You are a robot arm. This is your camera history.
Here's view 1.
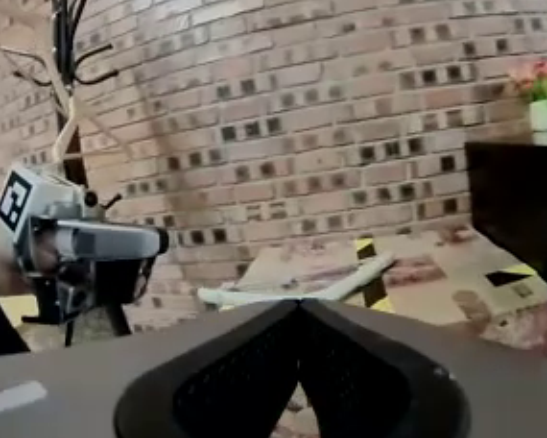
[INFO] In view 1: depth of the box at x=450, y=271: 54.1 cm
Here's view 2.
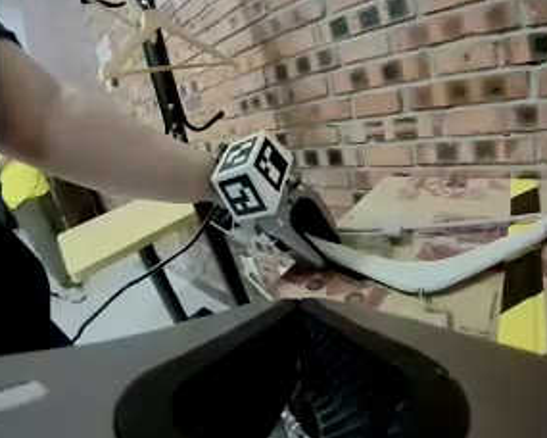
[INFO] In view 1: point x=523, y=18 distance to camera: 52.0 cm
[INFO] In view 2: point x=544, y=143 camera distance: 37.4 cm
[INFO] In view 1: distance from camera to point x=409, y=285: 54.1 cm
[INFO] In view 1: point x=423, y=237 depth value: 72.7 cm
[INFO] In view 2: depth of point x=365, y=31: 49.2 cm
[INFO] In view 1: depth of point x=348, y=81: 69.6 cm
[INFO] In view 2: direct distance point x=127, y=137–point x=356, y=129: 48.8 cm
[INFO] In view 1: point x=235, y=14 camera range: 70.4 cm
